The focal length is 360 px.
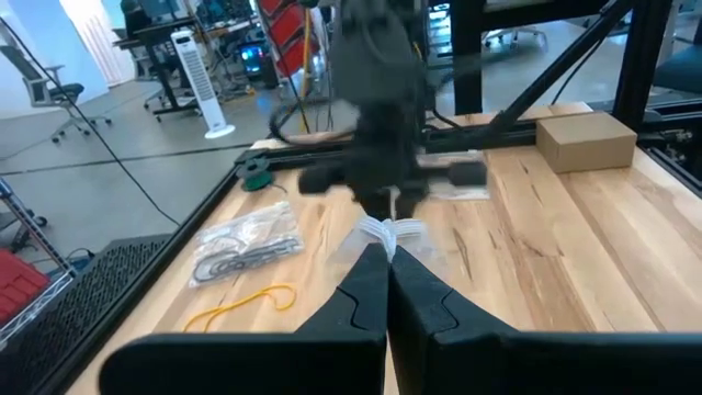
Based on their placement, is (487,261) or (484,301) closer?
(484,301)

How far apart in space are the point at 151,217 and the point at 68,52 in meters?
3.763

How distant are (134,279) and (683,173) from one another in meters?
0.779

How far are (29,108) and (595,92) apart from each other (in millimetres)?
6220

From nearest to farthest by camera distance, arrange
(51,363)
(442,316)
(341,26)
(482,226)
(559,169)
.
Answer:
(442,316), (341,26), (482,226), (559,169), (51,363)

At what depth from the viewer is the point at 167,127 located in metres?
4.021

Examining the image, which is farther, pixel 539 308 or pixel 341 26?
pixel 539 308

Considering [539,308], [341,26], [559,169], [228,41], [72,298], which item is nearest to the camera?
[341,26]

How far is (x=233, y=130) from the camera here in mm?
3498

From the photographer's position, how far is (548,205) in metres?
0.491

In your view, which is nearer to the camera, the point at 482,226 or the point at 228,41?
the point at 482,226

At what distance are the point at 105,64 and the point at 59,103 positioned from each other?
2.558 ft

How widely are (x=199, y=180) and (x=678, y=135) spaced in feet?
8.679

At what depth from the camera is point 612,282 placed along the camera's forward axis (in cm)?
36.5

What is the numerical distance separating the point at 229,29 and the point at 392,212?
4.638 metres

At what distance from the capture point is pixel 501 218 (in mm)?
484

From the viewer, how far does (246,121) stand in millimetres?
3669

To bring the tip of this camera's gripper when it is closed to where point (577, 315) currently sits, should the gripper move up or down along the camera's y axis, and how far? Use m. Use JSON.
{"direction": "down", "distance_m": 0.092}

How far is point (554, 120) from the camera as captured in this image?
0.600m

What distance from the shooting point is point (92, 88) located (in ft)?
15.493

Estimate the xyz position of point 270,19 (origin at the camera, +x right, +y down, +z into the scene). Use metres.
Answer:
(-0.800, -1.737, 3.381)

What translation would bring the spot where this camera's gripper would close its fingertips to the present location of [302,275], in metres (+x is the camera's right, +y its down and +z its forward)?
(-0.077, 0.079, 0.352)

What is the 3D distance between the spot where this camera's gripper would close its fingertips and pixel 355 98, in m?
0.181

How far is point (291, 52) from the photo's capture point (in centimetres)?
351.1

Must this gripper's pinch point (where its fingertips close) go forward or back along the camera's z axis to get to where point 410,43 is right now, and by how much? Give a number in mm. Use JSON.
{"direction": "forward", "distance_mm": 144}

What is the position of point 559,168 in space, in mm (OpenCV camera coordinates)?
(319, -50, 546)

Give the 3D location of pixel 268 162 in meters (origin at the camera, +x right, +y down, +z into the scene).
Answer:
(-0.169, -0.074, 0.700)
